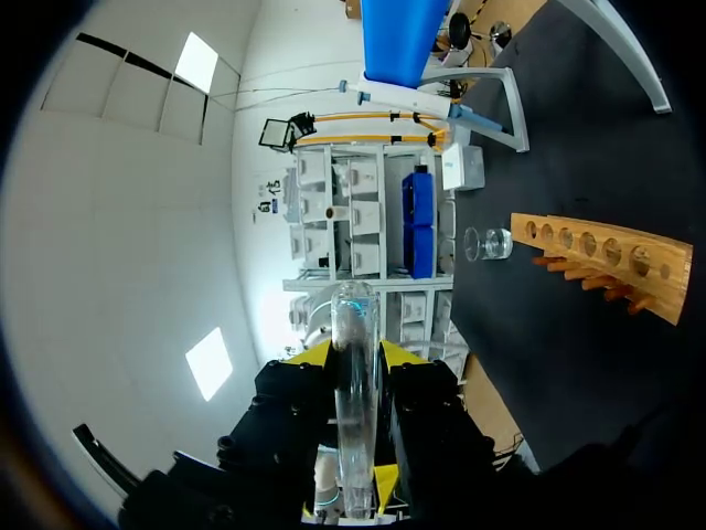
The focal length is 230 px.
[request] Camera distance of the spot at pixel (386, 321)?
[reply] 2.47 m
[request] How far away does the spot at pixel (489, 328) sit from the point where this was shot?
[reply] 0.46 m
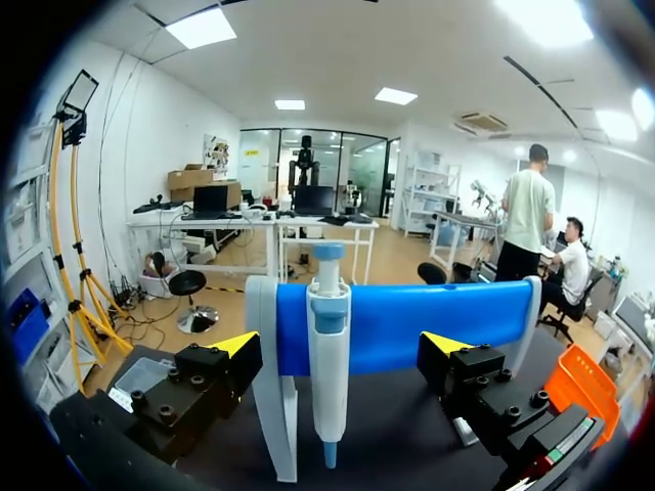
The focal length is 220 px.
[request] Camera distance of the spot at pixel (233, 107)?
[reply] 3.47 m
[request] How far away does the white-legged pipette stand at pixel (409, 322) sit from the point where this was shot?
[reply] 0.15 m
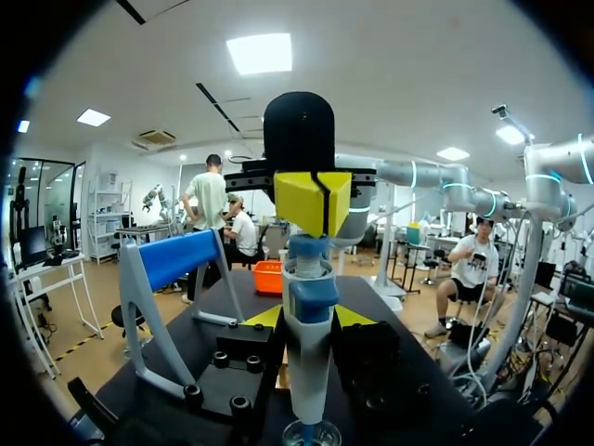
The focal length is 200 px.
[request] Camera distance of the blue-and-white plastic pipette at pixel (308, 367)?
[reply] 0.09 m
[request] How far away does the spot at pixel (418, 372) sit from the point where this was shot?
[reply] 0.29 m
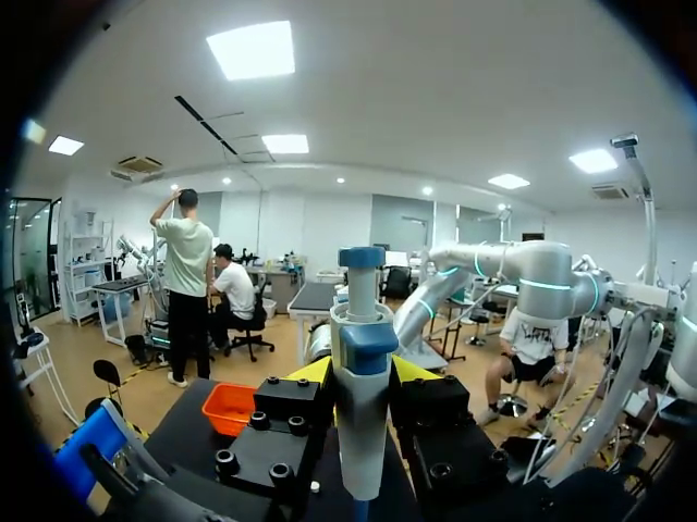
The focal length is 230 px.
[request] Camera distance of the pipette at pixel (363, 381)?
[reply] 0.08 m
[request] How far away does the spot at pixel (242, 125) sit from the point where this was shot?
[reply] 2.03 m
